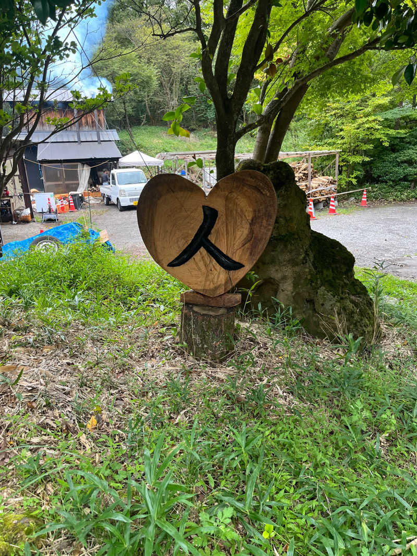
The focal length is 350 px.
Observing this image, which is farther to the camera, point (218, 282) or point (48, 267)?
point (48, 267)

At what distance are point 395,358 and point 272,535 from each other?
5.95 ft

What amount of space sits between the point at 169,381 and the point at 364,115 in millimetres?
16618

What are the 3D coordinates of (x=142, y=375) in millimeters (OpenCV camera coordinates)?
(-411, 607, 2156)

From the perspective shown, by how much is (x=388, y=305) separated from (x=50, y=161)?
18535mm

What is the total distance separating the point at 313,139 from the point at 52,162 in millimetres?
13158

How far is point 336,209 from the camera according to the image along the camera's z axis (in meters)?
14.6

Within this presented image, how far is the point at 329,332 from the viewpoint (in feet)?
9.12

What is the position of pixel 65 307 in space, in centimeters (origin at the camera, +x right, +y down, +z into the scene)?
(-119, 24, 289)

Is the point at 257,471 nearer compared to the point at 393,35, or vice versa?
the point at 257,471

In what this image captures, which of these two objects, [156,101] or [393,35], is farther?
[156,101]

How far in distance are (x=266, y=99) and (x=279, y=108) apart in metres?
2.06

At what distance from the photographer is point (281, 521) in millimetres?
1311

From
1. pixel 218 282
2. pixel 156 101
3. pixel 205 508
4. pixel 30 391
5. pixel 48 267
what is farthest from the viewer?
pixel 156 101

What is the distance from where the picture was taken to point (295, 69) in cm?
322

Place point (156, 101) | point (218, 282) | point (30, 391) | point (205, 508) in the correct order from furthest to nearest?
point (156, 101) > point (218, 282) > point (30, 391) > point (205, 508)

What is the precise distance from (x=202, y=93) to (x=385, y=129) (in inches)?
598

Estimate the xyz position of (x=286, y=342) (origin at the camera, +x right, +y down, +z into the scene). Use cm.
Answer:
(56, 46, 248)

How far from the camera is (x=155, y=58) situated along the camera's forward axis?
77.8 ft

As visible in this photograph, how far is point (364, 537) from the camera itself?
4.12 feet

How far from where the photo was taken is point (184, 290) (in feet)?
11.0

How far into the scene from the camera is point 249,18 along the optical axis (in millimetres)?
3945

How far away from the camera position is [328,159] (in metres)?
16.6
